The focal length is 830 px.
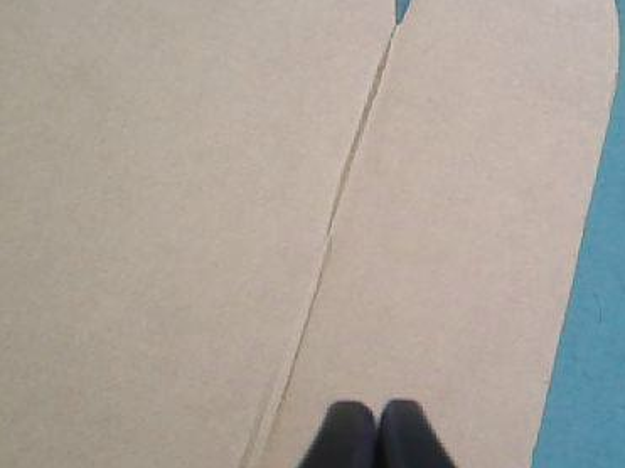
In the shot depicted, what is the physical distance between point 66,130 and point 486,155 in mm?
176

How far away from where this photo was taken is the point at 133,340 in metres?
0.324

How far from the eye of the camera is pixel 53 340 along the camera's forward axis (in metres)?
0.325

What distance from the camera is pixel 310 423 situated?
314mm

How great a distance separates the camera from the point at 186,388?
12.52 inches

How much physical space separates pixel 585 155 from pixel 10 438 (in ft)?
0.830

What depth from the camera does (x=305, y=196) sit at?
346 mm

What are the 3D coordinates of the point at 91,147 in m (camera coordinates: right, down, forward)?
(-0.091, -0.036, 0.353)

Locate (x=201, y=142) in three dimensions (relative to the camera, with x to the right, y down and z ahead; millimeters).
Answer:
(-47, -39, 354)

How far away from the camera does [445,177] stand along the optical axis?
0.347 m

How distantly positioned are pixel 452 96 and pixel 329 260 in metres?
0.092

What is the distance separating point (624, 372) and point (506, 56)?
146 millimetres

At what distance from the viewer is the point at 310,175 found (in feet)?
1.144

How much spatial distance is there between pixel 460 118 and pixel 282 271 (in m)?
0.103

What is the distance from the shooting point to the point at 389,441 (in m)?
0.103

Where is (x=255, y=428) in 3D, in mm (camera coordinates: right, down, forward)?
(-21, 73, 313)

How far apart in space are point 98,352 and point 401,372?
116 millimetres

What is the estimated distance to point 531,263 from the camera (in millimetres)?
333
